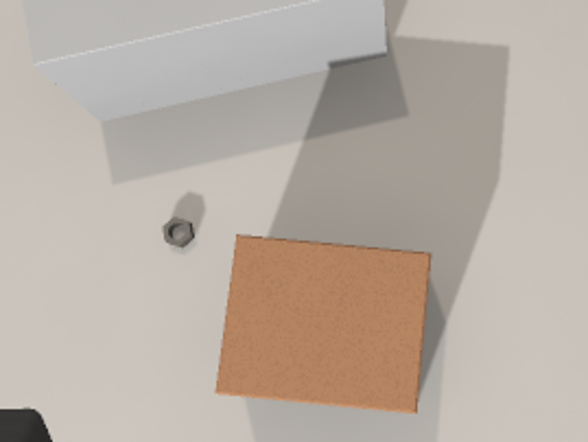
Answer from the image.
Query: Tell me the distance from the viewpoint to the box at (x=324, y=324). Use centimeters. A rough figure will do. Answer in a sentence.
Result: From the lens, the box at (x=324, y=324) is about 23 cm away.
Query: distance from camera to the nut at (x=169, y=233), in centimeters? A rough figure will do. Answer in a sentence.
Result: The camera sees the nut at (x=169, y=233) at a depth of 28 cm.
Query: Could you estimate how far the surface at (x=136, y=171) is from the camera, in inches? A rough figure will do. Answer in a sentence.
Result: Relative to the camera, the surface at (x=136, y=171) sits at a depth of 12 in.
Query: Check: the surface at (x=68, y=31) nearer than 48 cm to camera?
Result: yes
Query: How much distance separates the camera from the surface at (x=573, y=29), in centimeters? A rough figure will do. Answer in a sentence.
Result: From the viewpoint of this photo, the surface at (x=573, y=29) is 28 cm away.
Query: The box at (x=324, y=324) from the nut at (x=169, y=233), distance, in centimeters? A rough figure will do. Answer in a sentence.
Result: The straight-line distance between the box at (x=324, y=324) and the nut at (x=169, y=233) is 8 cm.
